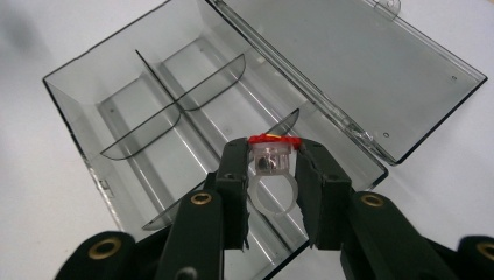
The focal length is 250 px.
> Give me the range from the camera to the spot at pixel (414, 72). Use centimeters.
18.9 centimeters
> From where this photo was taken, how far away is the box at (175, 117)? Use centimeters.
18.6 centimeters
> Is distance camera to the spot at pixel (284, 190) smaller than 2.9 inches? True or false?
False
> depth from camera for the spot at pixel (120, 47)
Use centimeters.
18.3 centimeters
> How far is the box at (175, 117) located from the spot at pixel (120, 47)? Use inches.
2.5 inches
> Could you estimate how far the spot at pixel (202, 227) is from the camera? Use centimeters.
5.6 centimeters
